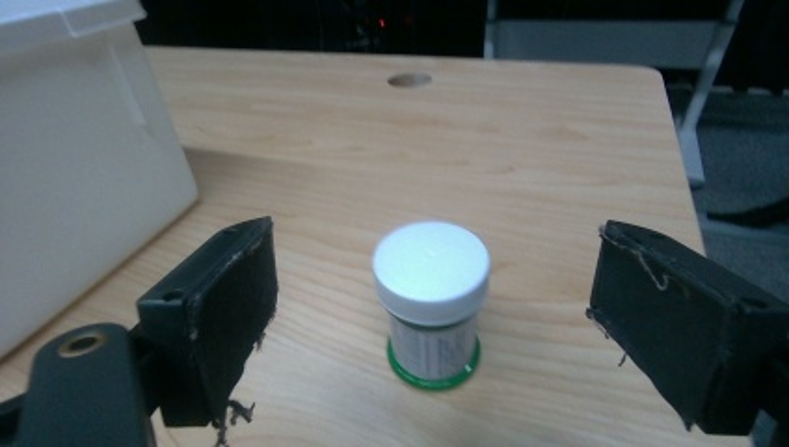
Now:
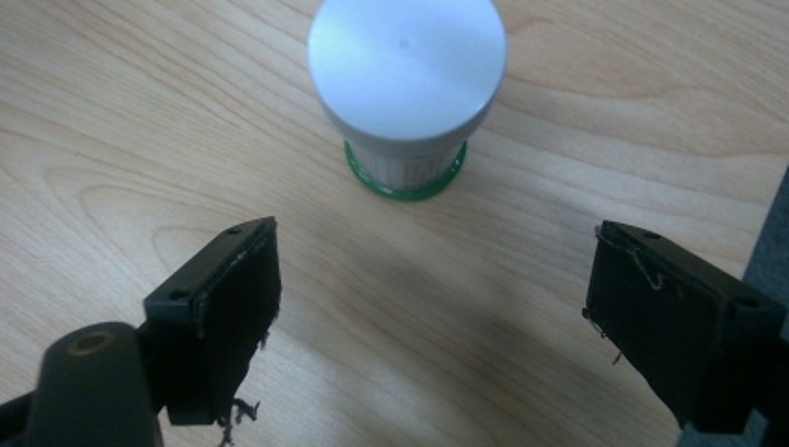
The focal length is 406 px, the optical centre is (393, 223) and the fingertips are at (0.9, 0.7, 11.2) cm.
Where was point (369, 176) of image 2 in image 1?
[410, 374]
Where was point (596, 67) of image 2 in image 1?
[555, 285]
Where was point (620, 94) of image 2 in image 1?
[577, 298]
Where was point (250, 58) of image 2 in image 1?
[311, 307]
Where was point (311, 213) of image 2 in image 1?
[362, 409]
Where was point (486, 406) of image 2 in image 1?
out of view
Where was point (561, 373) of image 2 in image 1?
out of view
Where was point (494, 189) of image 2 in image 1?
[509, 373]
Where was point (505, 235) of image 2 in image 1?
[529, 408]
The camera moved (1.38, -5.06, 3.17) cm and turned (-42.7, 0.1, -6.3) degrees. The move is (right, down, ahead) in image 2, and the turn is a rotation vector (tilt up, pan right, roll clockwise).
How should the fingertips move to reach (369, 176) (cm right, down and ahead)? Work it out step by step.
Match in image 1: (410, 374)
Lens distortion: small
Without the rotation = (410, 374) rotated by (42.7, -0.1, 6.3) degrees = (410, 58)
Disparity in y = 58 - 176 = -118 px
Pixels from centre = 58 - 223 = -165 px
Depth = (focal length · move down - pixels from centre · move ahead) / disparity = (406 · (-5.06) - (-165) · 3.17) / (-118) = (-2054.36 - (-523.05)) / (-118) = -1531.31 / (-118) = 13.0 cm
Right of the camera = (x - centre x) · depth / focal length = (369 - 393) · 13.0 / 406 = -0.8 cm
Down from the camera = (y - centre y) · depth / focal length = (176 - 223) · 13.0 / 406 = -1.5 cm
Offset = (right, down, depth) - fingertips = (-0.8, -1.5, 13.0) - (0.9, 0.7, 11.2) = (-1.7, -2.2, 1.8) cm
Between the fingers? no
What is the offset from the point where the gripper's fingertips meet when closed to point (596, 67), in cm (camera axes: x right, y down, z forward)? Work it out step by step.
Match in image 1: (555, 285)
Lens distortion: small
Without the rotation = (555, 285) rotated by (42.7, -0.1, 6.3) degrees = (592, -27)
Disparity in y = -27 - 67 = -94 px
Pixels from centre = -27 - 223 = -250 px
Depth = (focal length · move down - pixels from centre · move ahead) / disparity = (406 · (-5.06) - (-250) · 3.17) / (-94) = (-2054.36 - (-792.5)) / (-94) = -1261.86 / (-94) = 13.4 cm
Right of the camera = (x - centre x) · depth / focal length = (596 - 393) · 13.4 / 406 = 6.7 cm
Down from the camera = (y - centre y) · depth / focal length = (67 - 223) · 13.4 / 406 = -5.1 cm
Offset = (right, down, depth) - fingertips = (6.7, -5.1, 13.4) - (0.9, 0.7, 11.2) = (5.8, -5.8, 2.2) cm
Between the fingers? no
